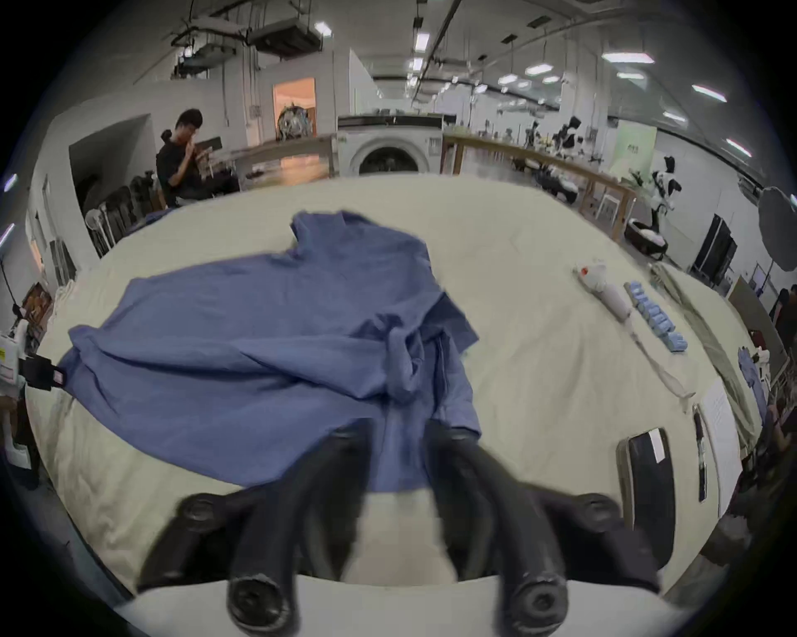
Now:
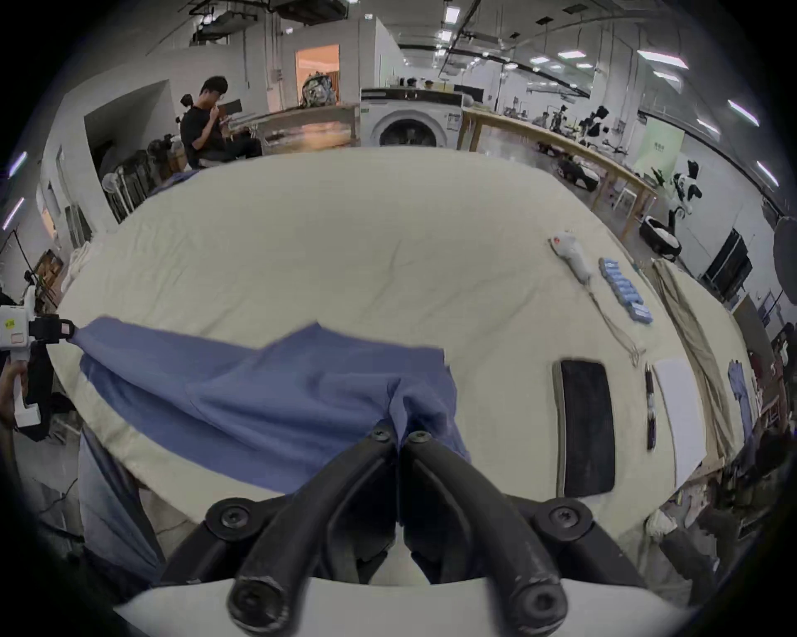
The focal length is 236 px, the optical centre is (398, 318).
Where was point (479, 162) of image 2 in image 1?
[472, 186]
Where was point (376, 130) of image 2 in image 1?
[355, 160]
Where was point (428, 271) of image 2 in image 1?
hidden
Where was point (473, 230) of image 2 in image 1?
[492, 271]
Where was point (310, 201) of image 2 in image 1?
[281, 246]
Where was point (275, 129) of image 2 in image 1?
[254, 165]
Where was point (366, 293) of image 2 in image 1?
hidden
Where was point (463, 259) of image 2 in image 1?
[491, 317]
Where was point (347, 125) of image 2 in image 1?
[325, 158]
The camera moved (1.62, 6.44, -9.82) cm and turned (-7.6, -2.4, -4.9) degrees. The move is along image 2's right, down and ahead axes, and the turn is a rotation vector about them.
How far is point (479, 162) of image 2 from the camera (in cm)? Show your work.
Match in image 1: (472, 186)
Lens distortion: too large to triangulate
Estimated depth ≈ 70.0 cm
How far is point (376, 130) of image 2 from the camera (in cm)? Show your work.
Match in image 1: (355, 160)
Lens distortion: too large to triangulate
Estimated depth ≈ 112.2 cm
